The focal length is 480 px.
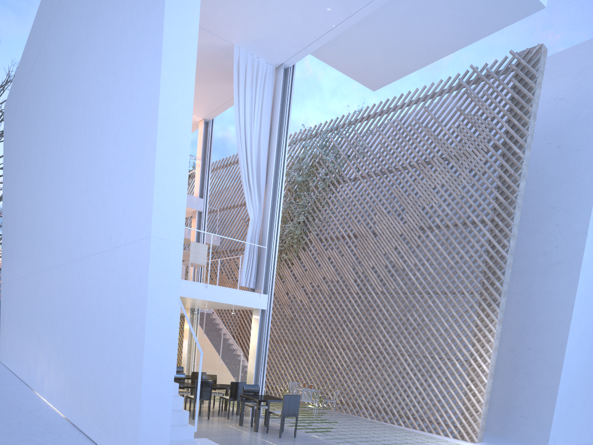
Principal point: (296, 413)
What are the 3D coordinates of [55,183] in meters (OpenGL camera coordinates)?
(-2.37, 2.27, -4.69)

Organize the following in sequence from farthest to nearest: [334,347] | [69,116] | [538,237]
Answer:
1. [334,347]
2. [538,237]
3. [69,116]

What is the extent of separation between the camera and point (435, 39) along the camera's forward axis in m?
4.65

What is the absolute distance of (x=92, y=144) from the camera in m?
3.59

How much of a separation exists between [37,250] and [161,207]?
148 inches

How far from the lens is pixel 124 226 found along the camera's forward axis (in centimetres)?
300

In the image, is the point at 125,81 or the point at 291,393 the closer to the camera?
the point at 125,81

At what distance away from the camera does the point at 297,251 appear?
7.41 meters

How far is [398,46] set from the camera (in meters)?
4.81

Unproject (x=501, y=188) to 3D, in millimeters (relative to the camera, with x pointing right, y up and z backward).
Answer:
(2225, 2450, -5178)

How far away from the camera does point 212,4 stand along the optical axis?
4.18 m

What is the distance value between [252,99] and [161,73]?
9.25ft

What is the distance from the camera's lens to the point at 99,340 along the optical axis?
136 inches

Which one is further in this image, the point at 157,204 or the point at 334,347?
the point at 334,347

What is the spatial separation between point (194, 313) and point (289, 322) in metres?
1.60

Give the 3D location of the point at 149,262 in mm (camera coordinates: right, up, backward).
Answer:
(-820, 846, -2652)

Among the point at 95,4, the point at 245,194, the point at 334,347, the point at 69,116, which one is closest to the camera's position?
the point at 95,4

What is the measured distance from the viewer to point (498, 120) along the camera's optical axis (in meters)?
5.18

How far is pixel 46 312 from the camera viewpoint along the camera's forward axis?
5.11m

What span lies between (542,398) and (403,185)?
3.18 meters

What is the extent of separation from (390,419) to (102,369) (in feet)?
12.9

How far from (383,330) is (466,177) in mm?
1967
